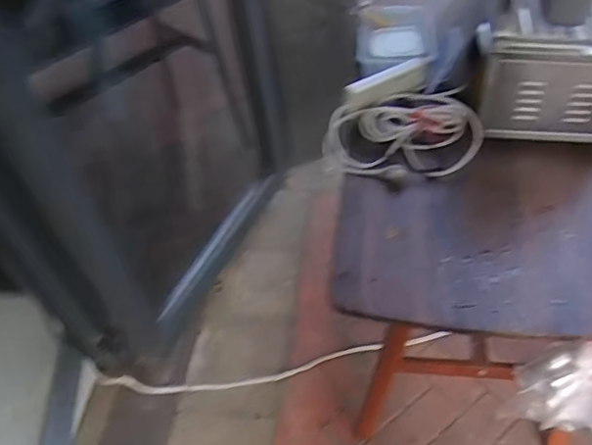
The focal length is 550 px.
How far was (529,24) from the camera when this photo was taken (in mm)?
1182

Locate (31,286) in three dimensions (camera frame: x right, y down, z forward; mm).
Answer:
(-602, 147, 1307)

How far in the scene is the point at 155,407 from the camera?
152.2cm

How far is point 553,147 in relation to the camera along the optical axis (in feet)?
3.540

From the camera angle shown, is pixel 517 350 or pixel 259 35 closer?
pixel 517 350

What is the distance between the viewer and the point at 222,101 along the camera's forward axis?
2.096 metres

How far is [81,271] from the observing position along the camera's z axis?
124.7 centimetres

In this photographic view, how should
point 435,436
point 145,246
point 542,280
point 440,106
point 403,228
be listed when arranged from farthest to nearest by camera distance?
1. point 145,246
2. point 435,436
3. point 440,106
4. point 403,228
5. point 542,280

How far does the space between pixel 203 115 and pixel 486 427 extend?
1308 millimetres

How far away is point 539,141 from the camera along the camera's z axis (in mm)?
1097

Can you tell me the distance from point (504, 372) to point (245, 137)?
134.2cm

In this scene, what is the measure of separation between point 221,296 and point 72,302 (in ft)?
1.830

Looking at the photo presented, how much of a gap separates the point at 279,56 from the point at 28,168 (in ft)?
3.193

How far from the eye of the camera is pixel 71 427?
143.8cm

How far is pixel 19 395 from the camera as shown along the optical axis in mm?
1340

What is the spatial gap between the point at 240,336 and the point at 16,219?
0.799 m

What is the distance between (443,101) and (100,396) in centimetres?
116.6

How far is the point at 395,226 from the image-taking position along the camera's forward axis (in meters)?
1.010

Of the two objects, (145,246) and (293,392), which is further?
(145,246)

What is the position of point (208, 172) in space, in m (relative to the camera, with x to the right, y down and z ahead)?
(-0.301, -0.176, 1.948)

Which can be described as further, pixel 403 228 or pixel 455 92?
pixel 455 92

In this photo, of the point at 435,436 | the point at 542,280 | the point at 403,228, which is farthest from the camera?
the point at 435,436

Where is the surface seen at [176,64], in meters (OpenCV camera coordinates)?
(-0.478, -0.636, 2.260)
